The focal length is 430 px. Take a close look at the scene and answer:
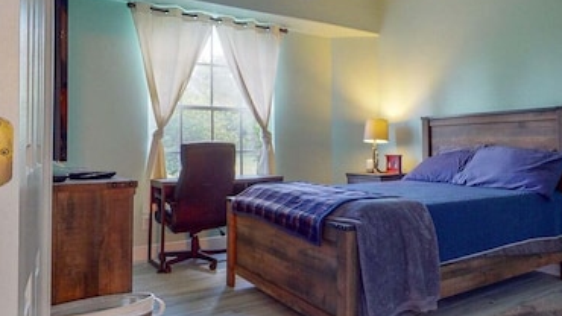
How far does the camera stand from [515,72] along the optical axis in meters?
3.51

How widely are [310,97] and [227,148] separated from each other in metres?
1.60

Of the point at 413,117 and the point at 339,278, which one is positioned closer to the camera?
the point at 339,278

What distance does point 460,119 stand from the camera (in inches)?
158

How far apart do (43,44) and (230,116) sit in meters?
3.87

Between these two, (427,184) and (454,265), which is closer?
(454,265)

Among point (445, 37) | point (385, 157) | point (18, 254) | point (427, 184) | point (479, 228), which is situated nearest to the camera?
point (18, 254)

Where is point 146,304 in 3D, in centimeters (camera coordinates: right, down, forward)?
(-42, 47, 155)

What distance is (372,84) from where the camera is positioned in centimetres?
529

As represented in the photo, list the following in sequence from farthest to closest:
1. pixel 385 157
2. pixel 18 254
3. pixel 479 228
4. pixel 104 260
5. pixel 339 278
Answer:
1. pixel 385 157
2. pixel 479 228
3. pixel 339 278
4. pixel 104 260
5. pixel 18 254

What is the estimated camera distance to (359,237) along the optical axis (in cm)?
210

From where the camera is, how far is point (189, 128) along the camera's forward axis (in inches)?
182

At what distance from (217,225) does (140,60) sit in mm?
1758

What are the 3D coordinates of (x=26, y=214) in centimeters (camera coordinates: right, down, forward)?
(-35, 8, 69)

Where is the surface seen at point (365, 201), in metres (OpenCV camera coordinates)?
(0.47, 0.23, 2.33)

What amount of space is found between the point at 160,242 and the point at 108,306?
2885 mm

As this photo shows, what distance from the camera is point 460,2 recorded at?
4.03 metres

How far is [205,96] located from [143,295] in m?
3.28

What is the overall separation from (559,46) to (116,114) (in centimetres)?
393

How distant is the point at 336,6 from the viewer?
4734 mm

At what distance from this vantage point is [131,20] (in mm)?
4295

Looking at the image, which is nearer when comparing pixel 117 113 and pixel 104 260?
pixel 104 260

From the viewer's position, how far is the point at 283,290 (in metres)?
2.72
